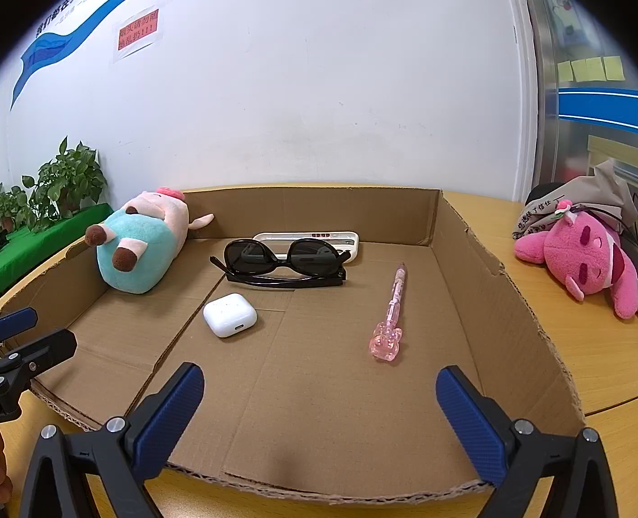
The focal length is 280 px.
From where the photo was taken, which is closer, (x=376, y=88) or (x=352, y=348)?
(x=352, y=348)

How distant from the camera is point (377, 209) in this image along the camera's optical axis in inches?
14.61

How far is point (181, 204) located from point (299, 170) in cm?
59.0

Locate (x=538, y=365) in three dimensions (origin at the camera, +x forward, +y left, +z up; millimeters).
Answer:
(108, -119, -54)

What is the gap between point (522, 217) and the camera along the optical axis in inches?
16.88

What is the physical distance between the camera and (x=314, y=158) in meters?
0.846

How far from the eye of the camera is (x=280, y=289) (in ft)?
0.962

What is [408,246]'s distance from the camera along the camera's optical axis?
38.4 cm

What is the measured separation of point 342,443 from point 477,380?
0.114 m

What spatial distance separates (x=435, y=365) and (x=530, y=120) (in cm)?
94.5

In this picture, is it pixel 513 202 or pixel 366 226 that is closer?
pixel 366 226

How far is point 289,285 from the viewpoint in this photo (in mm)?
292

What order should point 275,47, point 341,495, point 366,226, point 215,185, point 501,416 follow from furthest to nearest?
point 215,185 → point 275,47 → point 366,226 → point 341,495 → point 501,416

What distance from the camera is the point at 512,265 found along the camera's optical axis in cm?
35.0

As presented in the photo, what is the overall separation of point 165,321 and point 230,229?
0.202 meters

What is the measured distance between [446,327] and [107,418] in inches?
11.66

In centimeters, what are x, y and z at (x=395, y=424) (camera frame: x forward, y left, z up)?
(14.8, -4.9, -10.3)

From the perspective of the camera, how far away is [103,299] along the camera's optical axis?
275mm

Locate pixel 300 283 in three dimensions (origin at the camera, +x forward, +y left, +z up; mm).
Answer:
(292, 19, -26)

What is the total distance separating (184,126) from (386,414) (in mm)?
1039

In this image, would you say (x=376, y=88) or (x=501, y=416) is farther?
(x=376, y=88)

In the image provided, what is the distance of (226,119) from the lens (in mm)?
816

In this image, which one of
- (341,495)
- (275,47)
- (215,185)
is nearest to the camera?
(341,495)
